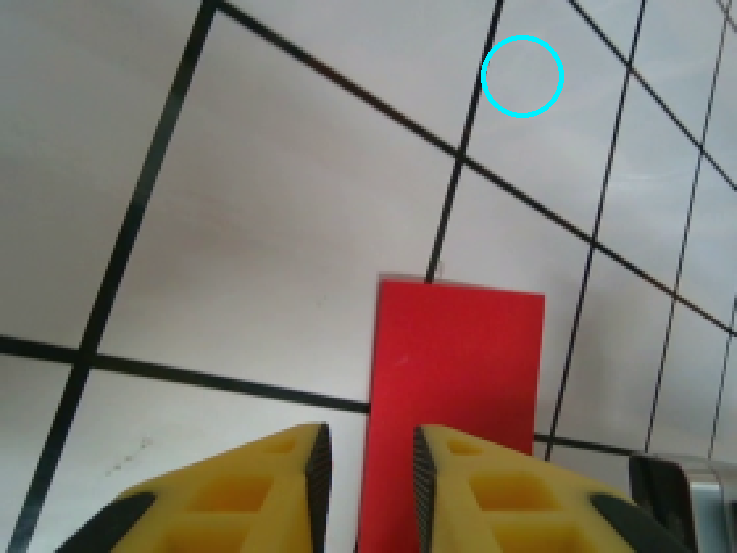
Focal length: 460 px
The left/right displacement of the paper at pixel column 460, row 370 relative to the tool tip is 3.6 cm to the right.
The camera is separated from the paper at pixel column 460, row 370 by 18.1 cm.
